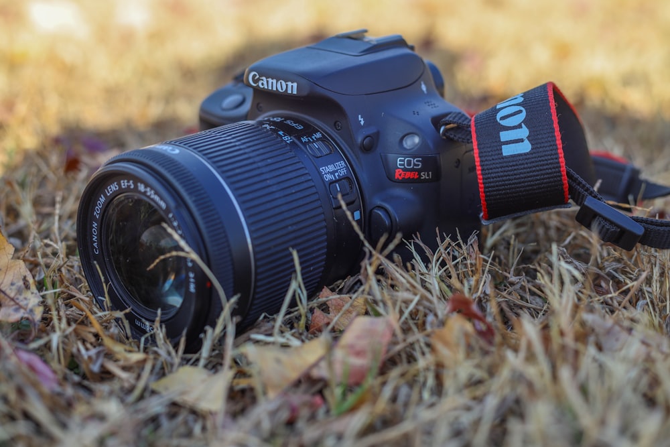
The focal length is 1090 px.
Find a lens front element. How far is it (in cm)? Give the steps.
Pixel: (145, 257)
Edges: (120, 195), (167, 315)
Size in pixels = √((167 − 120)² + (315 − 195)²) = 129 px
Physical size ≈ 4.3 cm
Depth = focal length × physical size / size in pixels = 1090 × 4.3 / 129 = 36.3 cm
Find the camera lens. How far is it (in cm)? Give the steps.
Pixel: (220, 223)
Edges: (81, 259), (356, 185)
Size in pixels = √((356 − 81)² + (259 − 185)²) = 285 px
Physical size ≈ 9.3 cm
Depth = focal length × physical size / size in pixels = 1090 × 9.3 / 285 = 35.6 cm
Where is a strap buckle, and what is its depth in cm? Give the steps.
Pixel: (613, 218)
Edges: (581, 206), (638, 240)
Size in pixels = √((638 − 581)² + (240 − 206)²) = 66 px
Physical size ≈ 2.3 cm
Depth = focal length × physical size / size in pixels = 1090 × 2.3 / 66 = 38.0 cm
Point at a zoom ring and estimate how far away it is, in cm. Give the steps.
Pixel: (270, 206)
Edges: (238, 124), (308, 291)
Size in pixels = √((308 − 238)² + (291 − 124)²) = 181 px
Physical size ≈ 5.9 cm
Depth = focal length × physical size / size in pixels = 1090 × 5.9 / 181 = 35.5 cm
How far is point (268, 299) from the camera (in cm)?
35.5
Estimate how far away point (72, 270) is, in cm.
39.6
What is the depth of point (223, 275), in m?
0.337
